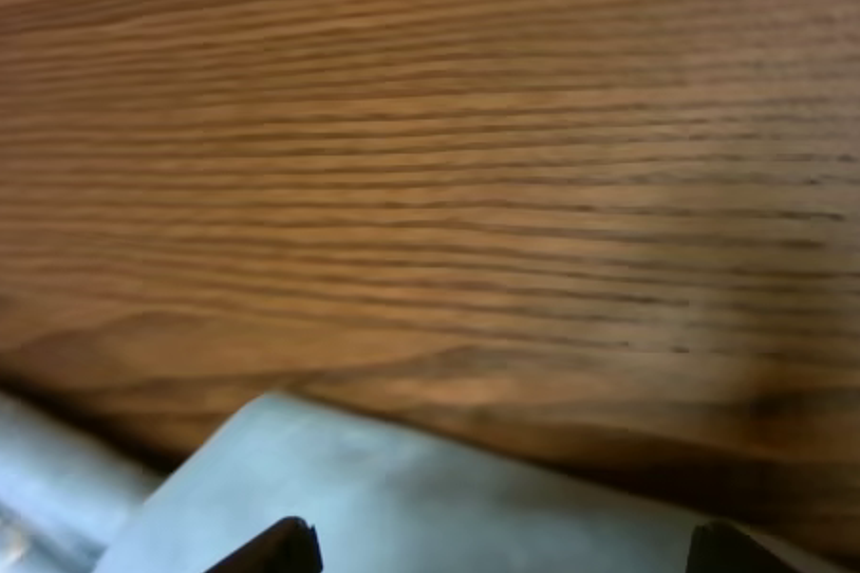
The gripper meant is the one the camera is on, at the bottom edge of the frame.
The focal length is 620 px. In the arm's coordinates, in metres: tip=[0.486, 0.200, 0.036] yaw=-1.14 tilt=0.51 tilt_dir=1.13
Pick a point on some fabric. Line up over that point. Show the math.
Fabric: pixel (504, 566)
Where the gripper would land: (561, 485)
Offset right in the image ≈ -0.011 m
Offset up in the image ≈ -0.016 m
Image right, in the arm's axes = (cos(yaw), sin(yaw)) = (cos(-1.14), sin(-1.14)) = (0.418, -0.909)
Image up, in the arm's axes = (-sin(yaw), cos(yaw)) = (0.909, 0.418)
Move = offset right × image right + offset up × image up = -0.011 × (0.418, -0.909) + (-0.016) × (0.909, 0.418) = (-0.019, 0.003) m
New position = tip + move = (0.486, 0.200) + (-0.019, 0.003) = (0.467, 0.203) m
Length of the move = √((-0.019)² + 0.003²) = 0.019 m
Lined up before the move (within 0.02 m)? 0.019 < 0.02, so yes
